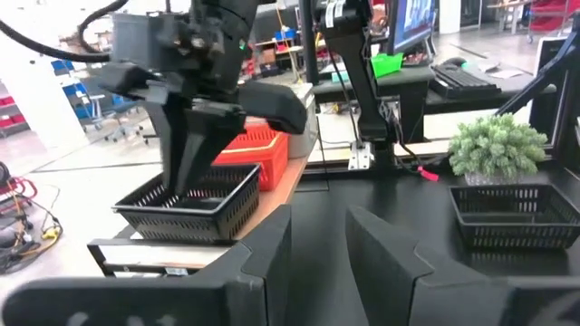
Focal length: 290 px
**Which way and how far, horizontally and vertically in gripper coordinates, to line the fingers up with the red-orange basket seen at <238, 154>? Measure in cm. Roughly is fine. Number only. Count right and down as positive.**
(-9, 7)

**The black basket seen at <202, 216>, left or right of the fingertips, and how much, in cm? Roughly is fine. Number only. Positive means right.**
-11

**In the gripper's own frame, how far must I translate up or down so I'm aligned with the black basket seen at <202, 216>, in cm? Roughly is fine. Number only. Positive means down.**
10

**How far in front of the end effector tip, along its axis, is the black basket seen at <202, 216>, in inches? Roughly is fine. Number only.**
7

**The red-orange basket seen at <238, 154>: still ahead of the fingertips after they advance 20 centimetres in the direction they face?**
Yes

